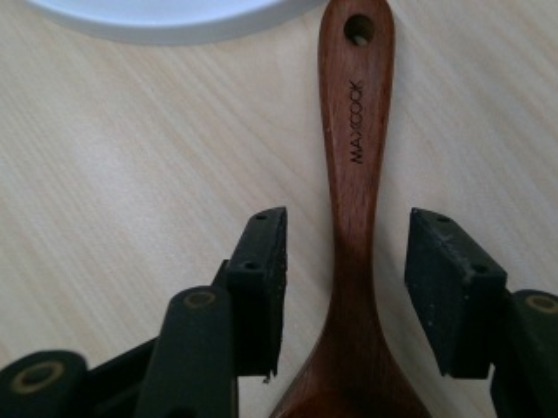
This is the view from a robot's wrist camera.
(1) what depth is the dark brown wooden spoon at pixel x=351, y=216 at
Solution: 11.5 centimetres
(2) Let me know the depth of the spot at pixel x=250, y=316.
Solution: 7.3 centimetres
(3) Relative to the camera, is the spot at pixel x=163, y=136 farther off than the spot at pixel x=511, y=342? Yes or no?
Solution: yes
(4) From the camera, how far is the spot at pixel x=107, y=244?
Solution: 13.7 centimetres
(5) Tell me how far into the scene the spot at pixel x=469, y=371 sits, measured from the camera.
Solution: 7.1 centimetres
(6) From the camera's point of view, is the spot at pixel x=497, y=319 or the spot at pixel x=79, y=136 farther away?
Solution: the spot at pixel x=79, y=136
